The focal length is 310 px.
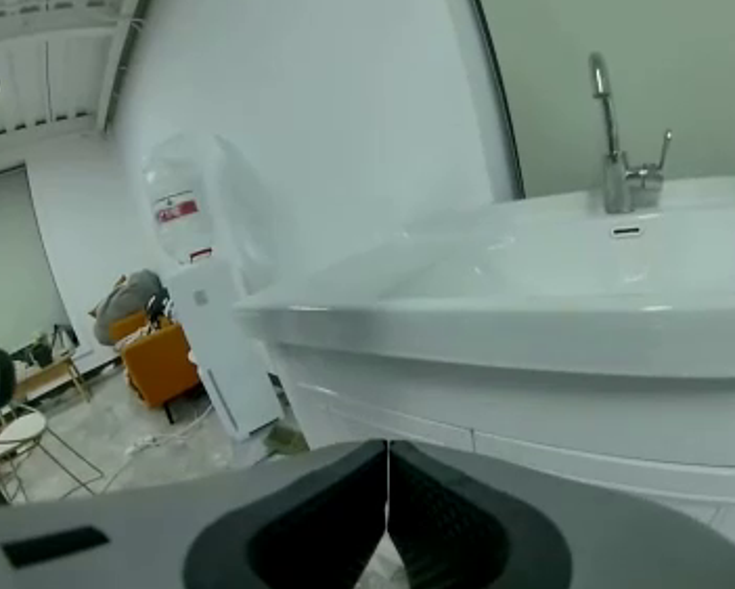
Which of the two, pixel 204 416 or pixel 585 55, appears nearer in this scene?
pixel 585 55

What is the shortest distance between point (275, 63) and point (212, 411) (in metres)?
1.82

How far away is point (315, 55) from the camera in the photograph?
81.1cm

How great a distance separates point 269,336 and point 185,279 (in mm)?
1104

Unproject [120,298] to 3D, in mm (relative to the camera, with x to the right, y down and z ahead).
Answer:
(-2525, 48, 2813)

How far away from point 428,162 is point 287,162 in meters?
0.56

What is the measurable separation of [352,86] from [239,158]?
2.292ft

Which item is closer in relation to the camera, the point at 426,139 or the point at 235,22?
the point at 426,139

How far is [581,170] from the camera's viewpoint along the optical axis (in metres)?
0.61

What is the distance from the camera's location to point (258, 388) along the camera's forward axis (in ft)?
4.82

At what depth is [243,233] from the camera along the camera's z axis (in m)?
1.44

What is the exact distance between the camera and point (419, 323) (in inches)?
9.62

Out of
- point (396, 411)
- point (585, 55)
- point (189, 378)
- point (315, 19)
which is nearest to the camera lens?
point (396, 411)

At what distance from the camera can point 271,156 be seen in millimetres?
1105

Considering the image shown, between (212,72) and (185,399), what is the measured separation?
1989mm

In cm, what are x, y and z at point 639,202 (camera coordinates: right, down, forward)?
(47.1, -16.2, 42.6)

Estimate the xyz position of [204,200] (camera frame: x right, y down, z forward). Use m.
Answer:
(-0.762, -0.433, 1.360)

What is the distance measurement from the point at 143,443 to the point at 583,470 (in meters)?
2.16

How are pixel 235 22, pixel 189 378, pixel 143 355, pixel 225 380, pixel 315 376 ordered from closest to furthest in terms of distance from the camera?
pixel 315 376
pixel 235 22
pixel 225 380
pixel 143 355
pixel 189 378

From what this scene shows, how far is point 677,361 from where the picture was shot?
13.4 centimetres

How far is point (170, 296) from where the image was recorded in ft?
4.14

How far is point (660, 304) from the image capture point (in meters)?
0.14

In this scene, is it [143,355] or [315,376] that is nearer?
[315,376]
